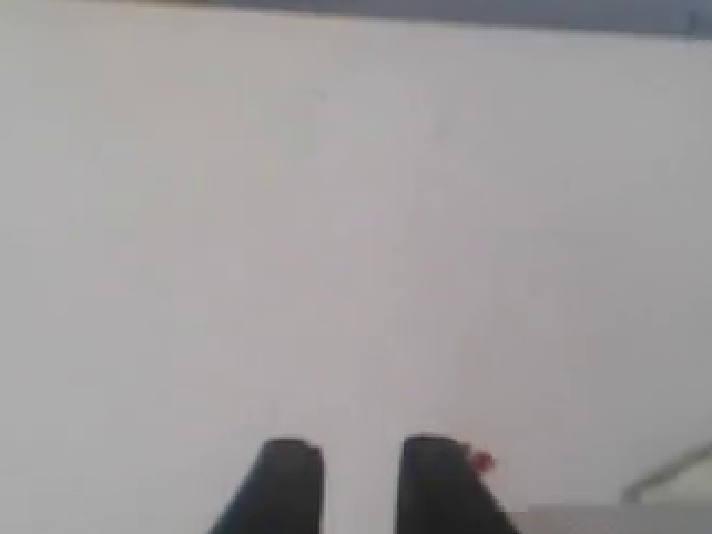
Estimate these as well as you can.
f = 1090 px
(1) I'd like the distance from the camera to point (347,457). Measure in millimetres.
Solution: Point (347,457) sits about 406 millimetres away.
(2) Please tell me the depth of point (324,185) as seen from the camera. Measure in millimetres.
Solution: It's about 478 millimetres away.
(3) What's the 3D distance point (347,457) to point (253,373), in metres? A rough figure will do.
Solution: Roughly 0.05 metres.
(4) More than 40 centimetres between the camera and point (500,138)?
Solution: Yes
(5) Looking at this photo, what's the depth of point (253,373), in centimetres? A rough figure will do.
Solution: Roughly 42 centimetres.
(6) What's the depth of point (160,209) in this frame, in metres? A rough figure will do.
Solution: About 0.46 metres.
